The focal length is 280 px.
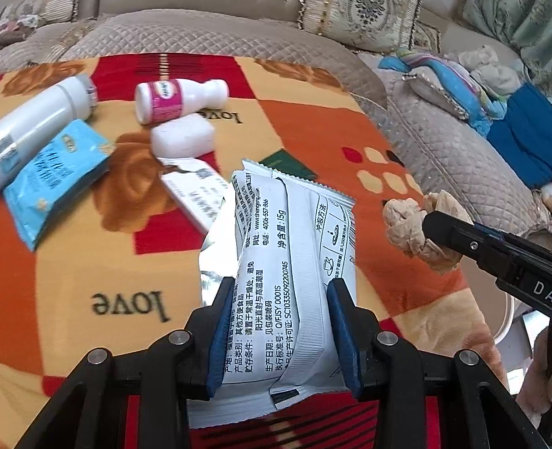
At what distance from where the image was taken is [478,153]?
2.482 ft

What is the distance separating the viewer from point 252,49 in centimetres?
88.6

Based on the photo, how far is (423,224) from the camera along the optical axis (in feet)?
0.520

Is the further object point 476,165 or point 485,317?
point 476,165

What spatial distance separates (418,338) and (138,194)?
0.276 meters

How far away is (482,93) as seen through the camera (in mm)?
862

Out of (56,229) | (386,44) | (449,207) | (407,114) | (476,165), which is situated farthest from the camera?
(386,44)

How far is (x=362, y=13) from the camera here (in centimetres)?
110.4

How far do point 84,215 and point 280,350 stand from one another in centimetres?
20.8

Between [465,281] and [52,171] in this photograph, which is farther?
[465,281]

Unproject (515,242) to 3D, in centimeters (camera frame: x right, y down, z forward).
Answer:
(17.5, 1.4, 14.9)

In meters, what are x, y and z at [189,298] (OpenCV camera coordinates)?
(-0.062, 0.052, 0.188)

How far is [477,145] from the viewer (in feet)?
2.571

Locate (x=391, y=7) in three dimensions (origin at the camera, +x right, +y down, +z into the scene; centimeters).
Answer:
(62.4, -117.6, 108.8)

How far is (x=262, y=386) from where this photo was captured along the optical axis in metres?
0.091

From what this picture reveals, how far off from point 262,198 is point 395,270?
17.4 centimetres

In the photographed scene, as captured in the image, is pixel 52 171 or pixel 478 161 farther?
pixel 478 161

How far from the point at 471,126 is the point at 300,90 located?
35.70 inches

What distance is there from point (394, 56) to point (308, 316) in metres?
1.606

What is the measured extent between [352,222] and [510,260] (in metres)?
0.090

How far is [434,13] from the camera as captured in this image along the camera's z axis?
4.289ft

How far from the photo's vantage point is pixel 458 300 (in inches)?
9.38

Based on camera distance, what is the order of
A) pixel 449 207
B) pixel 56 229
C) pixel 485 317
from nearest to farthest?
pixel 449 207 → pixel 56 229 → pixel 485 317
